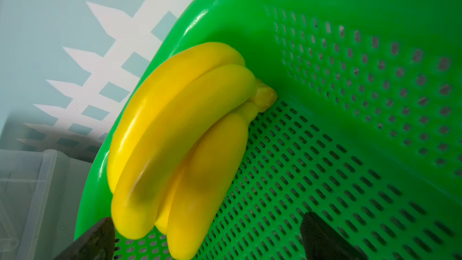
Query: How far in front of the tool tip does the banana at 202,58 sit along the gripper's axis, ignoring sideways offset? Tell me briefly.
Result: Roughly 67 mm.
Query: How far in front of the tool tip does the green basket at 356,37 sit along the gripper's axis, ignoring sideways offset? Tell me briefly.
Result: Roughly 38 mm.
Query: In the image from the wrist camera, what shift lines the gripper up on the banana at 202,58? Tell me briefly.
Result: Just 4 mm left and 69 mm up.
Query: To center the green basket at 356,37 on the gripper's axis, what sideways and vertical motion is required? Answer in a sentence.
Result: It's 73 mm right and 82 mm up in the gripper's frame.
